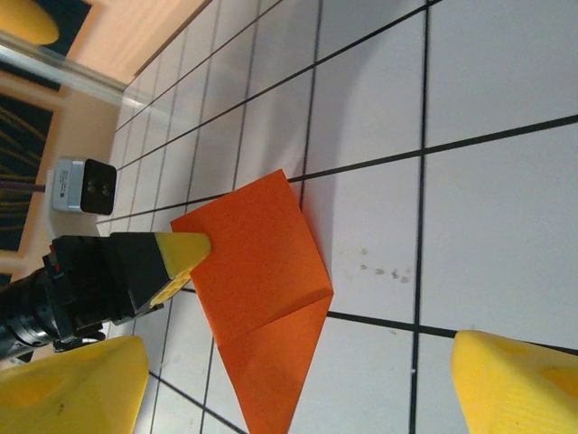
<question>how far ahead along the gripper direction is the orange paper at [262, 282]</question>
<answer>Close to 14.2 cm.</answer>
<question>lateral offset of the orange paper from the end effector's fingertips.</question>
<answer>Maybe 2.2 cm left.</answer>
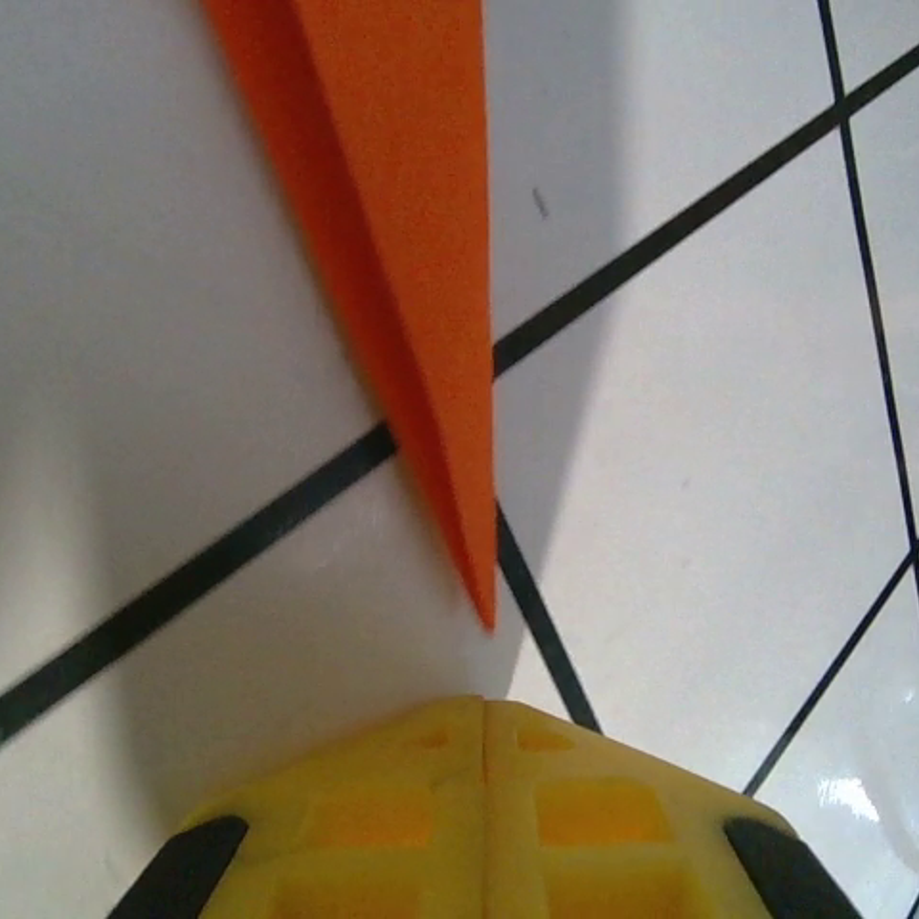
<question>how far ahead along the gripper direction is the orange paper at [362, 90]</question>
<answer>Close to 1.4 cm.</answer>
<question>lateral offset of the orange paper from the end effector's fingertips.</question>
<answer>Maybe 1.2 cm left.</answer>
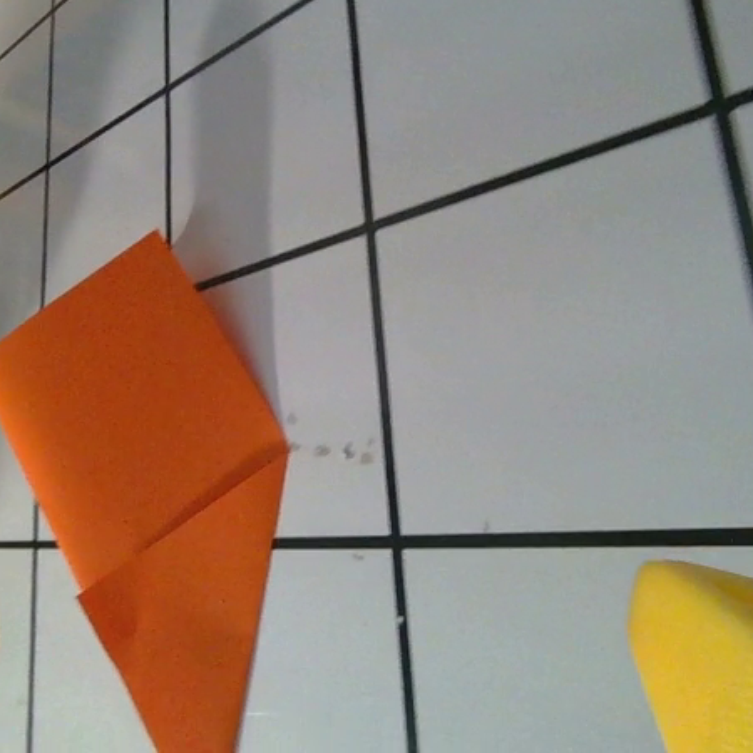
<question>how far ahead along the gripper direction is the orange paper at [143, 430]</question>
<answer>Close to 13.9 cm.</answer>
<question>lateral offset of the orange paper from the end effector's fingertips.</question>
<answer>Maybe 5.8 cm left.</answer>
